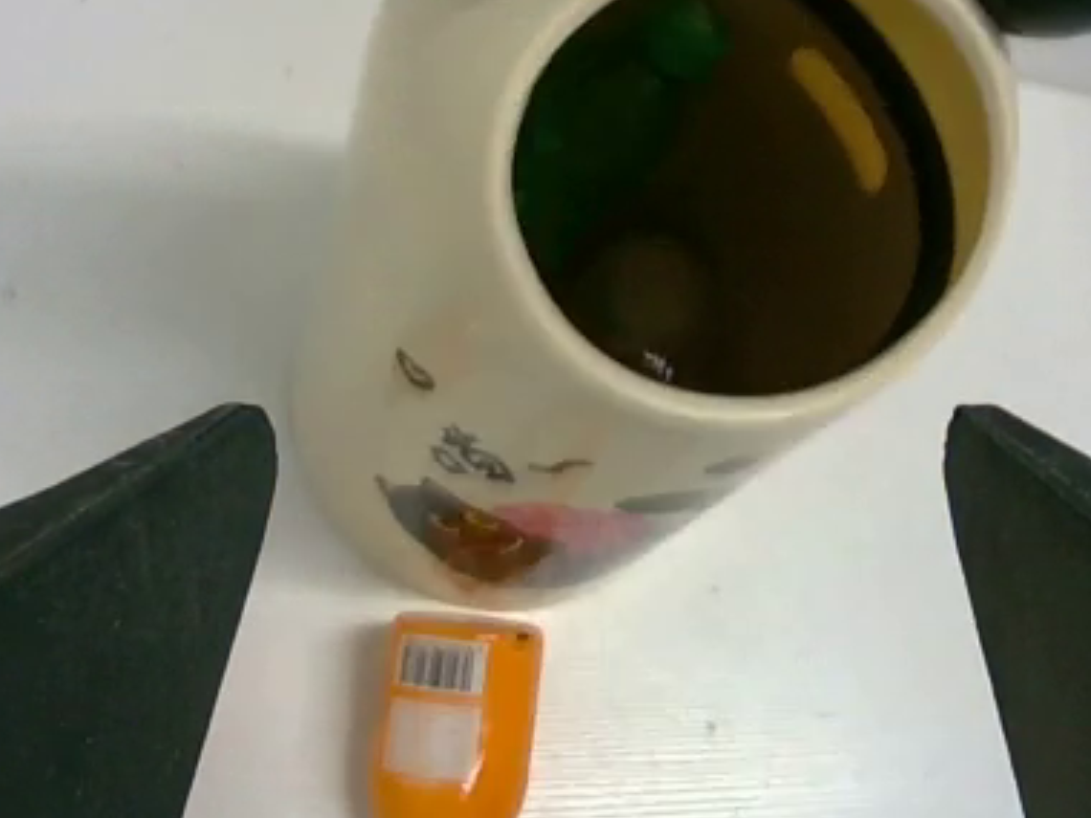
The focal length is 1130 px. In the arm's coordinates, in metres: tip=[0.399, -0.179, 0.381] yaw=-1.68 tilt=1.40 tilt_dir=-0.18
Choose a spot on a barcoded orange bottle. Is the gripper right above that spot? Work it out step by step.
Barcoded orange bottle: at (449, 776)
Spot straight below the gripper: (306, 756)
Gap right in the image ≈ 0.049 m
Gap up in the image ≈ -0.012 m
Image right, in the arm's axes = (cos(yaw), sin(yaw)) = (cos(-1.68), sin(-1.68)) = (-0.109, -0.994)
Image up, in the arm's axes = (-sin(yaw), cos(yaw)) = (0.994, -0.109)
Move = gap right · image right + gap up · image up = 0.049 · (-0.109, -0.994) + (-0.012) · (0.994, -0.109) = (-0.017, -0.047) m
Target = tip + move = (0.399, -0.179) + (-0.017, -0.047) = (0.382, -0.226) m
Distance to move = √((-0.017)² + (-0.047)²) = 0.050 m
Lined up (within 0.02 m)? 0.050 ≥ 0.02, so no
